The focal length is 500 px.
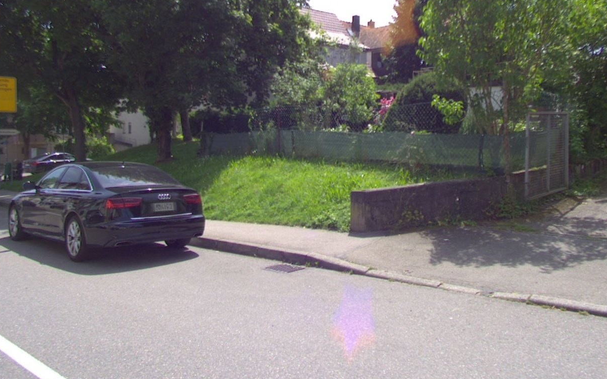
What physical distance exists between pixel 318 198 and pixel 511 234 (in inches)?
148

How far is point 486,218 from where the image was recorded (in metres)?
8.36

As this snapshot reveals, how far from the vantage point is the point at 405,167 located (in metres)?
10.2

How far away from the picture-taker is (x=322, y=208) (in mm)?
9539

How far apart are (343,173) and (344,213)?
2.00 meters

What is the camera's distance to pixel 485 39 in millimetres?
8433

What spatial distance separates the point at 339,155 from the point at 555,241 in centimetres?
580

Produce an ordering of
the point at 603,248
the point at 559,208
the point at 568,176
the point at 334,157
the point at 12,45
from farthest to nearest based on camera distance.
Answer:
the point at 12,45 > the point at 334,157 > the point at 568,176 > the point at 559,208 > the point at 603,248

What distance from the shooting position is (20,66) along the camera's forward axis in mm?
26355

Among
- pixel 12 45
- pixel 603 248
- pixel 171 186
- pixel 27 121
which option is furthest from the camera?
pixel 27 121

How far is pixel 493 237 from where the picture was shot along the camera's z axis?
24.5 feet

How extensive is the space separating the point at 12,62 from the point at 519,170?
1027 inches

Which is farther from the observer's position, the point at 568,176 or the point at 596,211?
the point at 568,176

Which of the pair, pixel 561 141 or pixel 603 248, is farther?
pixel 561 141

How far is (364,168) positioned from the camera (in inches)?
430

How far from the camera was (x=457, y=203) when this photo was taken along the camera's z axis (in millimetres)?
8285

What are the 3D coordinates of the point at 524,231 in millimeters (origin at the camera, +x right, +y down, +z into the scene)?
(3300, 600, 7478)

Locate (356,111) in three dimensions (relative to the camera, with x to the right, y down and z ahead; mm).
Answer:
(1890, -2705, 17628)

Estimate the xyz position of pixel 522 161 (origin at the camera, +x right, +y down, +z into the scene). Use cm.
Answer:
(388, -47, 876)

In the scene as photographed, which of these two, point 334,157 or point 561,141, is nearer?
point 561,141

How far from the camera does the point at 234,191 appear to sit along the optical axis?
12.4m

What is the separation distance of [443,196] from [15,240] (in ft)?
25.4

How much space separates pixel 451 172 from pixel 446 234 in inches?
77.5
